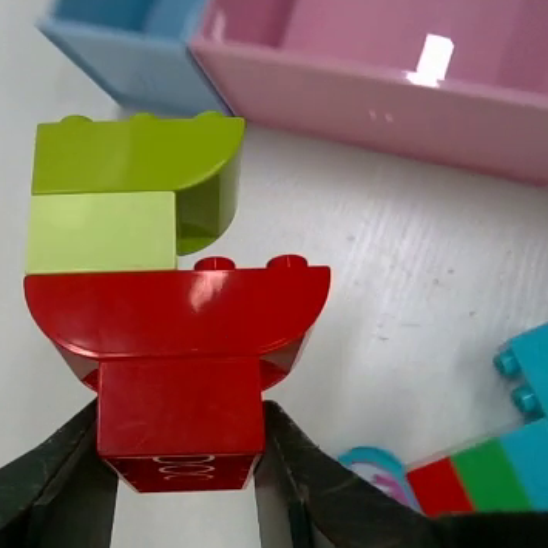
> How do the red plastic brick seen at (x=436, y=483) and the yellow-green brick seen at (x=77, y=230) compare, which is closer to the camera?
the yellow-green brick
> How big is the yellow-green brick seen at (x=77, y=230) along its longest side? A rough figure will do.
~0.03 m
